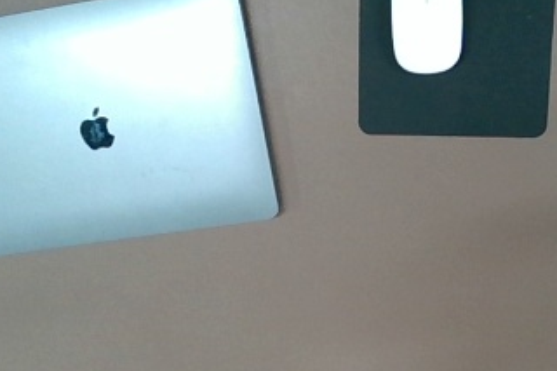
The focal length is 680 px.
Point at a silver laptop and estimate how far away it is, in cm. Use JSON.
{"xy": [100, 119], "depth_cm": 60.3}
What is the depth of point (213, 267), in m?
0.64
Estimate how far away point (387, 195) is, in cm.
61.2
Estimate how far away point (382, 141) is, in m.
0.60
